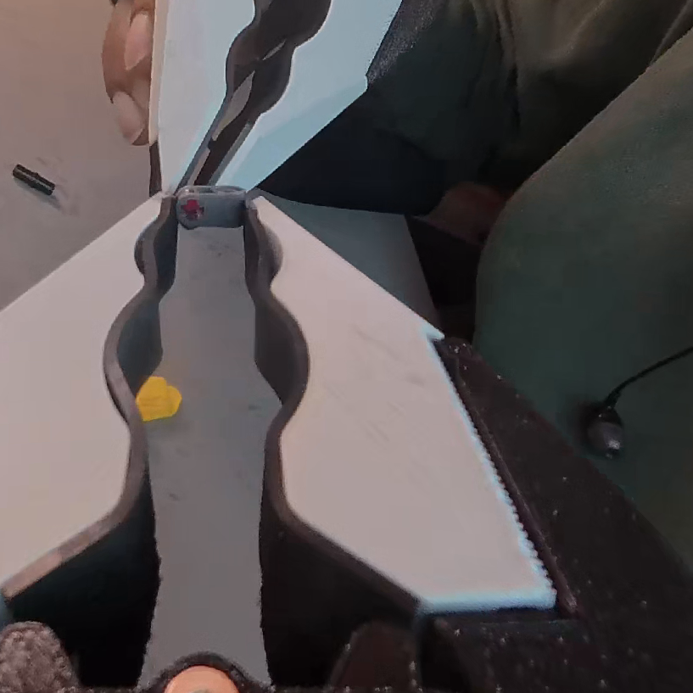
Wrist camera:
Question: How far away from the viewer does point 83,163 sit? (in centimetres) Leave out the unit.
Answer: 26.0

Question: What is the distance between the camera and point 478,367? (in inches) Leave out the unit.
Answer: 3.8

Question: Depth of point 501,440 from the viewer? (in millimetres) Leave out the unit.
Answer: 87

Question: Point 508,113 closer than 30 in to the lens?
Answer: yes

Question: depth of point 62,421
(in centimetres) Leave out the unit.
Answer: 7.8

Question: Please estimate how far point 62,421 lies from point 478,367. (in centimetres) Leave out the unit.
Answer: 5.5

